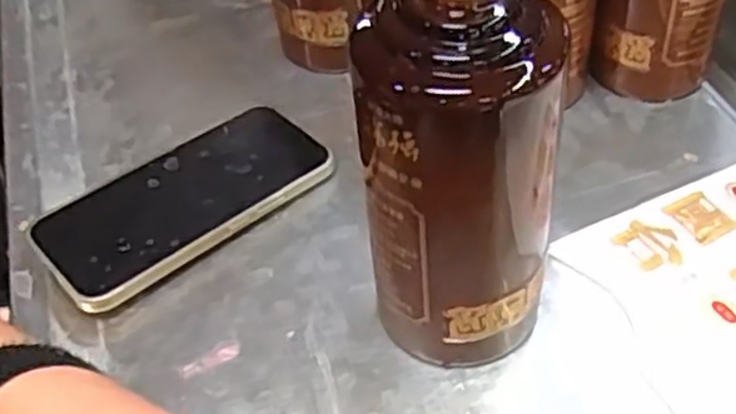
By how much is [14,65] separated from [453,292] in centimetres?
36.6

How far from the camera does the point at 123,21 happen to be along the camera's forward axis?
59.8 cm

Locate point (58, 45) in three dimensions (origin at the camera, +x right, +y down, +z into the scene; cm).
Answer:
(-21.1, -11.1, 57.1)

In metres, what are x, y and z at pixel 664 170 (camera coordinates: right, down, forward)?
(0.173, -0.021, 0.450)

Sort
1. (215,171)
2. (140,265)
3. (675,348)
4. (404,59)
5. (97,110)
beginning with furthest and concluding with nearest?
1. (97,110)
2. (215,171)
3. (140,265)
4. (675,348)
5. (404,59)

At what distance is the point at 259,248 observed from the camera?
0.441m

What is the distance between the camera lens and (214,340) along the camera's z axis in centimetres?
39.6

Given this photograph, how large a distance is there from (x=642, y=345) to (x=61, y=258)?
295 mm

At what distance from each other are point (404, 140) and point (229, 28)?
342mm

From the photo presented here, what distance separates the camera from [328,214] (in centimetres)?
45.2

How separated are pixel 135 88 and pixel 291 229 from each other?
7.03 inches

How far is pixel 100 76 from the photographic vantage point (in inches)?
21.69

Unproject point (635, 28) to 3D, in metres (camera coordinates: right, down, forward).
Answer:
(0.159, -0.106, 0.459)

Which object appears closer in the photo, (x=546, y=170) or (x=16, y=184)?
(x=546, y=170)

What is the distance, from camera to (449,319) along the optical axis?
342mm

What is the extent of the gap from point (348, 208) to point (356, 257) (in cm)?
3.9

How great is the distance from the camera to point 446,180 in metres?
0.286

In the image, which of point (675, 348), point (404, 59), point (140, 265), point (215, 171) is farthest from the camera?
point (215, 171)

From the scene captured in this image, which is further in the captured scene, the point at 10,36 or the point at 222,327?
the point at 10,36

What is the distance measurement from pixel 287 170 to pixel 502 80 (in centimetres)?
21.3

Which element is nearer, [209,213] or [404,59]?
[404,59]

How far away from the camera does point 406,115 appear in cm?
26.9

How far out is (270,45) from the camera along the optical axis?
566mm
